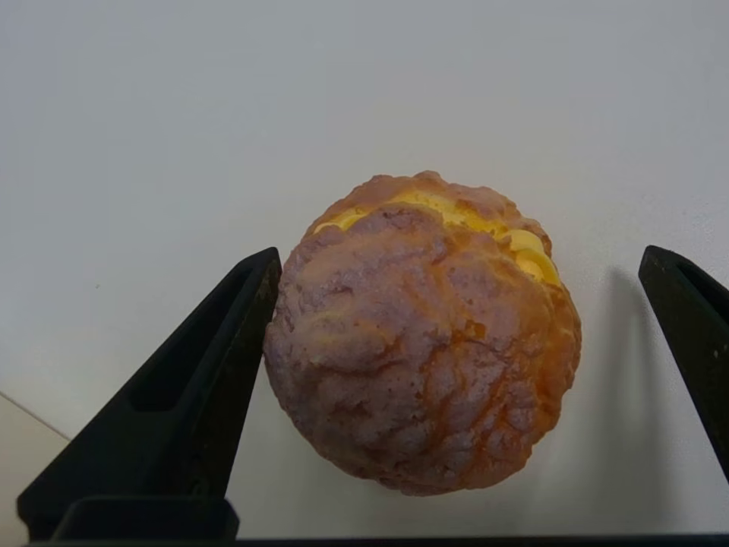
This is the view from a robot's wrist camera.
Operator: Quick check: the bun wider than 0.14m?
a) No
b) Yes
Robot: a
Operator: Depth of the bun from the viewer?
a) 0.084m
b) 0.045m
c) 0.024m
Robot: a
